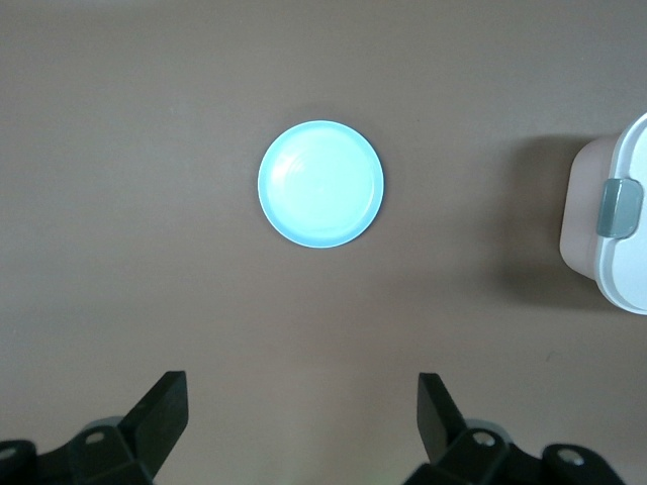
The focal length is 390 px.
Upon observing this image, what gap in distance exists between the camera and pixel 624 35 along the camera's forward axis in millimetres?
541

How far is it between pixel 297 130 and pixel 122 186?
28.8 cm

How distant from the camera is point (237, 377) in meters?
0.646

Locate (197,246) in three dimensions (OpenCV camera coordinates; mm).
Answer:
(-203, -1, 616)

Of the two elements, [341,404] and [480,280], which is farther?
[341,404]

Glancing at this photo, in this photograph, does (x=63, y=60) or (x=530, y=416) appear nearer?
(x=63, y=60)

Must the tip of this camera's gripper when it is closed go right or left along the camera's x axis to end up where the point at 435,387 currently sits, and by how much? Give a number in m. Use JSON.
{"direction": "right", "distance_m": 0.048}

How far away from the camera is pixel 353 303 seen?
2.026ft

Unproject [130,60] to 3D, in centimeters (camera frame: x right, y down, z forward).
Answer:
(-29.2, -27.8, 57.8)

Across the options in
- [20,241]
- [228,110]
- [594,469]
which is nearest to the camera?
[594,469]

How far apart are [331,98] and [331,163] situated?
9.4 centimetres

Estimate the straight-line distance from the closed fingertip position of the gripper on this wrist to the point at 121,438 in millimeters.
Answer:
75

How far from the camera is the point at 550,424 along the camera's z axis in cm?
63.1

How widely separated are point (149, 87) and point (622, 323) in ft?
2.652

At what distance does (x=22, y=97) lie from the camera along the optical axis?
1.949 ft

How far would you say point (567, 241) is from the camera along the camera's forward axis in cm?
55.4

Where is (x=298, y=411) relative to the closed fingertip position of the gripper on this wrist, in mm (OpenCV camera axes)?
(-36, 212, 485)

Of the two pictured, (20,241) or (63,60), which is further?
(20,241)

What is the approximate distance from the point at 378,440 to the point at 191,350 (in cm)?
34.4

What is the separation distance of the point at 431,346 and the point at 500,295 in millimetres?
134

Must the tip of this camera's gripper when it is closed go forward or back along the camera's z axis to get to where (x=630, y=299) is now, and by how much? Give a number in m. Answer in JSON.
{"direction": "forward", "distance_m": 0.278}

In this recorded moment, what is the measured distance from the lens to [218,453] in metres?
0.668

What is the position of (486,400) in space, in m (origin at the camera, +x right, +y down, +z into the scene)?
(0.259, 0.249, 0.631)

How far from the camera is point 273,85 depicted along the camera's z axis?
0.574 meters

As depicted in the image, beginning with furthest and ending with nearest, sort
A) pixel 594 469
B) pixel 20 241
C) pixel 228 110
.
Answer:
pixel 20 241
pixel 228 110
pixel 594 469

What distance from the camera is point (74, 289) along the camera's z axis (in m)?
0.636

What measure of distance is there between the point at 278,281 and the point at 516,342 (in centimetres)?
38.6
